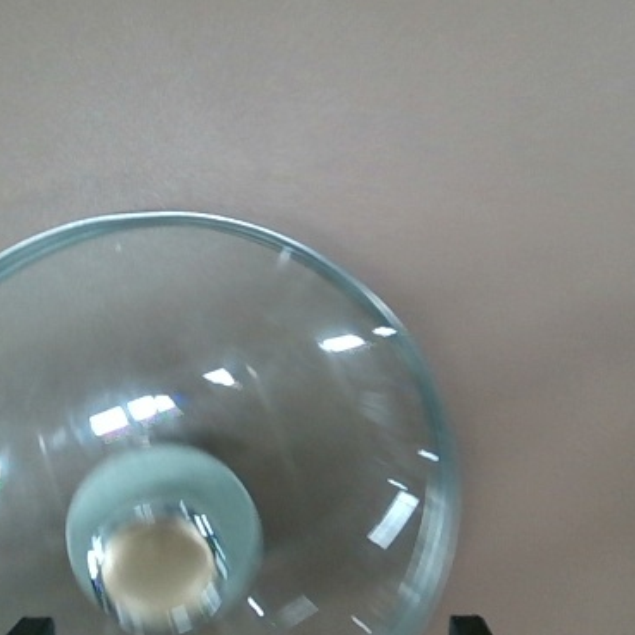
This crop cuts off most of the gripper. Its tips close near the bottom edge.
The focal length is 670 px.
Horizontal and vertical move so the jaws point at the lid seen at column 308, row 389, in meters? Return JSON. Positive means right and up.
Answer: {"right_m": 0.015, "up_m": 0.048}
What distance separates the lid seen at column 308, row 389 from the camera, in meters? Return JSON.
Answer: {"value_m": 0.277}
